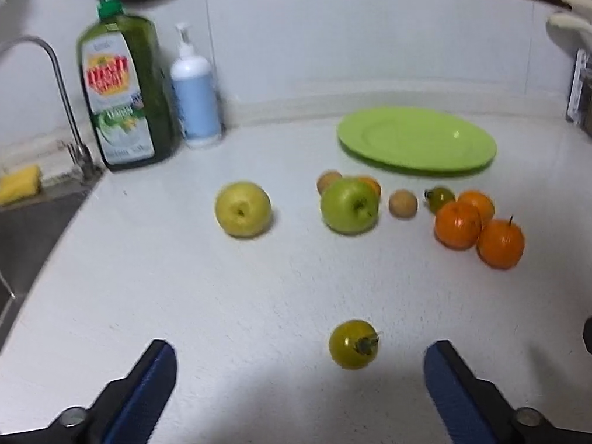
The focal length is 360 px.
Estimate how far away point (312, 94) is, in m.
0.552
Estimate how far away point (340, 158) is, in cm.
44.9
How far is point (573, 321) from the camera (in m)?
0.219
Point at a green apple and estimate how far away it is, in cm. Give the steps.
Position in the image: (348, 203)
Endpoints: (320, 206), (378, 206)
Apparent span = 378 - 320 = 58 px
Physical span ≈ 5.0 cm
Distance from the camera = focal length * physical span / apparent span = 360 * 5.0 / 58 = 31.0 cm
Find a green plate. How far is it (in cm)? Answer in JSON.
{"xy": [396, 136], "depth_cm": 48.6}
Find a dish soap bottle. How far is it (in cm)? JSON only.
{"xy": [124, 81], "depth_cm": 39.2}
